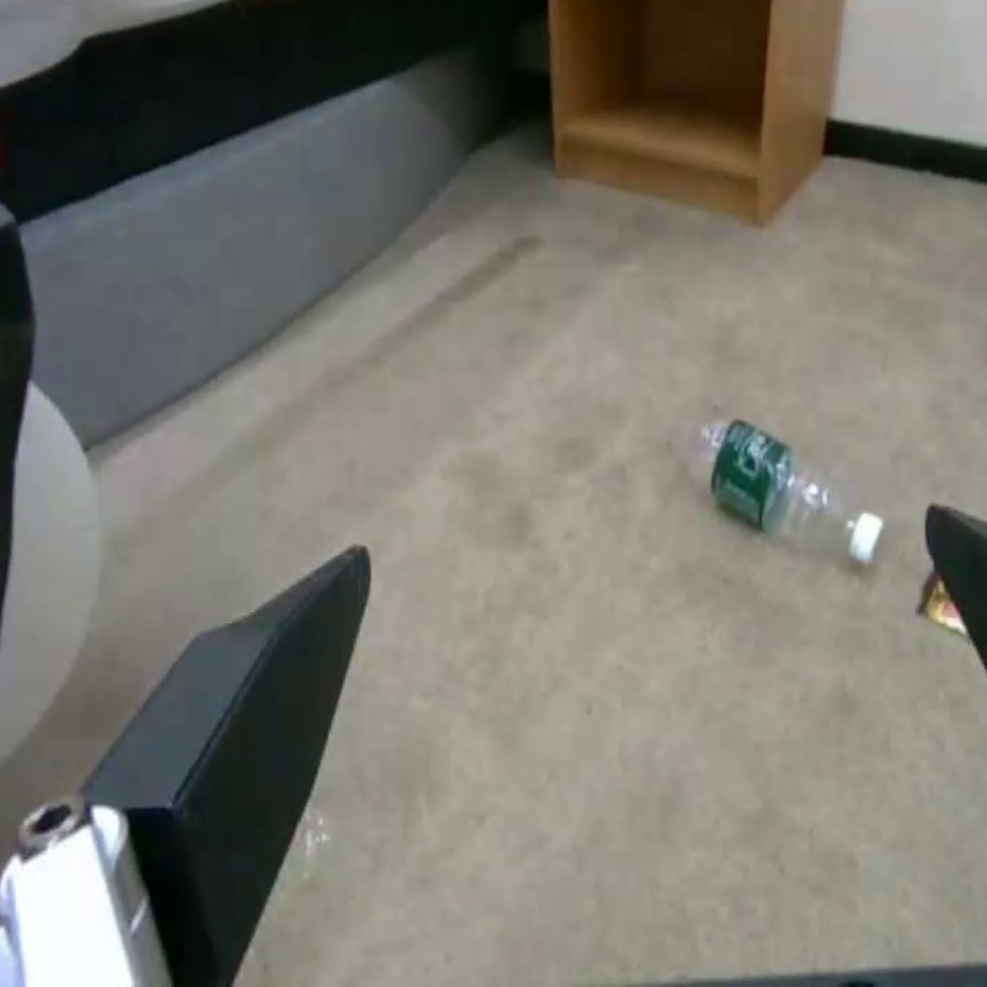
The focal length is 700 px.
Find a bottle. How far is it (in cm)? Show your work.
Location: (749, 470)
Edges: (696, 443), (876, 546)
Apparent size = √((876 − 696)² + (546 − 443)²) = 207 px
Physical size ≈ 18.0 cm
Distance = focal length × physical size / apparent size = 700 × 18.0 / 207 = 60.9 cm
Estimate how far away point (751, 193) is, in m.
1.10
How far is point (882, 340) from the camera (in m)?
0.87
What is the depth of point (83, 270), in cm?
71.4
